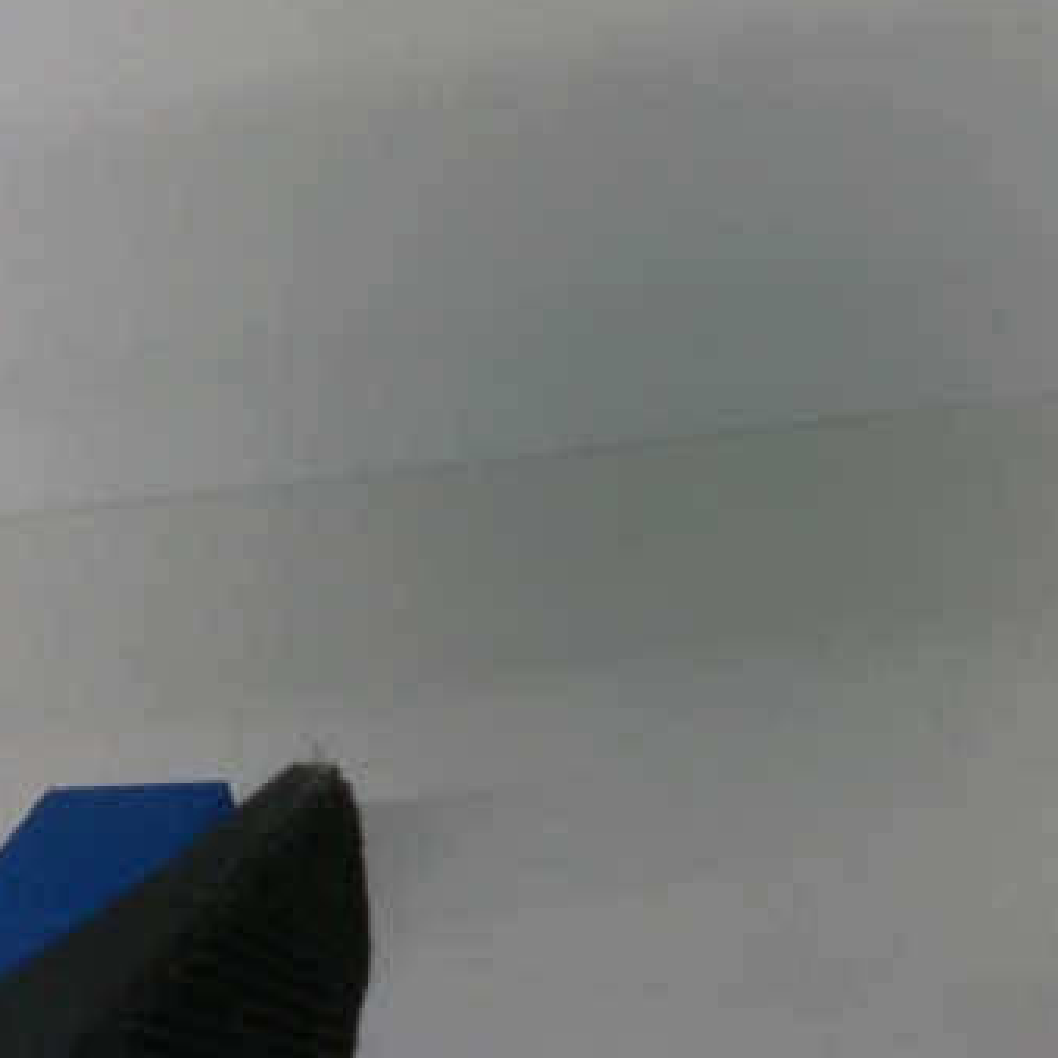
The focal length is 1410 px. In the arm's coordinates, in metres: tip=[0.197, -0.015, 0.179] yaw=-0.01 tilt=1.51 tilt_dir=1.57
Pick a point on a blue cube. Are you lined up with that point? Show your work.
Blue cube: at (79, 875)
Going straight down, the gripper lands: below the picture
Error right in the picture ≈ -0.176 m
Error up in the picture ≈ 0.177 m
Picture right, in the arm's axes = (cos(yaw), sin(yaw)) = (cos(-0.01), sin(-0.01)) = (1.000, -0.010)
Picture up, in the arm's axes = (-sin(yaw), cos(yaw)) = (0.010, 1.000)
Move = error right · picture right + error up · picture up = -0.176 · (1.000, -0.010) + 0.177 · (0.010, 1.000) = (-0.174, 0.179) m
New position = tip + move = (0.197, -0.015) + (-0.174, 0.179) = (0.023, 0.164) m
Length of the move = √((-0.174)² + 0.179²) = 0.250 m
Lined up (within 0.02 m)? 0.250 ≥ 0.02, so no
